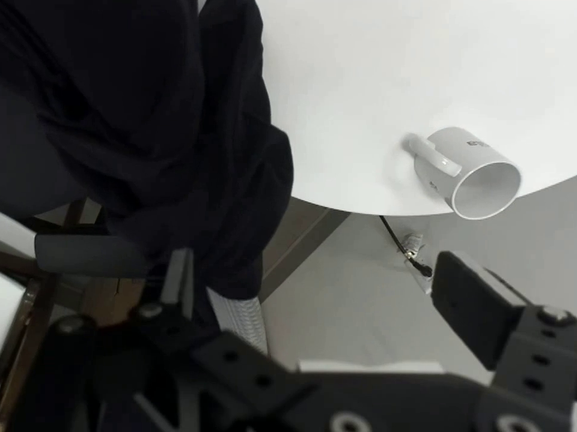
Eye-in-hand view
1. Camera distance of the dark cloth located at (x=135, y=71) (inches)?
6.6 in
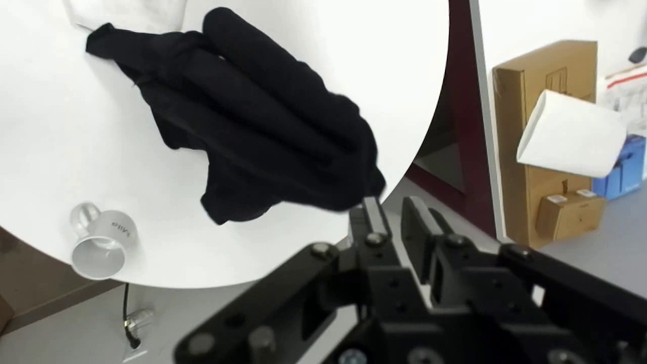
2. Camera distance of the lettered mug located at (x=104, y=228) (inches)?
23.4 in
